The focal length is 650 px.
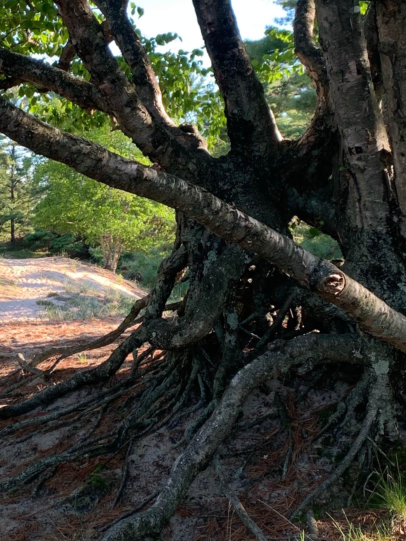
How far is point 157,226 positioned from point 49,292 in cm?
893

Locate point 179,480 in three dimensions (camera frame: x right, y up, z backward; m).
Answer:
(-0.15, -1.14, -3.75)

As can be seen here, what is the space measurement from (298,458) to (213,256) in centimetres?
151

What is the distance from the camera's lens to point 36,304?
1687 cm

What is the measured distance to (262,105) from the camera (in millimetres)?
4913

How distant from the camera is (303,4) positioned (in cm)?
521

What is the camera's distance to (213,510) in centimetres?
386

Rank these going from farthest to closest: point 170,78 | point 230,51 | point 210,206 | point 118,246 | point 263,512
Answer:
1. point 118,246
2. point 170,78
3. point 230,51
4. point 263,512
5. point 210,206

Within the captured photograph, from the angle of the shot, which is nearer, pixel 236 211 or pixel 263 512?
pixel 236 211

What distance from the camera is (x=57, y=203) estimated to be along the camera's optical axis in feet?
90.3

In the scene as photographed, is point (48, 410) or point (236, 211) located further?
point (48, 410)

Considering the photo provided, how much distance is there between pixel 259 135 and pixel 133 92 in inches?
65.0

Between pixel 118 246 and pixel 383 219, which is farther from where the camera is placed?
pixel 118 246

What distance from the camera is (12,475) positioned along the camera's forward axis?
15.2 feet

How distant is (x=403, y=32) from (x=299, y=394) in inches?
95.4

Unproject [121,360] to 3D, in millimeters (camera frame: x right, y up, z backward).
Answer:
(-706, -743, -5554)

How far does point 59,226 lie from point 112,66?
26.9 metres

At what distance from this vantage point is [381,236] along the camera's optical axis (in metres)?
4.08

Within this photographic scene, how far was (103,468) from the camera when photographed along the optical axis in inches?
177

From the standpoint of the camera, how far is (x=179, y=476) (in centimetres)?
376

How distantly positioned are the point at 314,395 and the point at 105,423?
5.18 feet

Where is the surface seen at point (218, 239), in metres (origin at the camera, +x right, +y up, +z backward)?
(0.09, 0.25, -5.05)

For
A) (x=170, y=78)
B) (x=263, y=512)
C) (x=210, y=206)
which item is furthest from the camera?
(x=170, y=78)
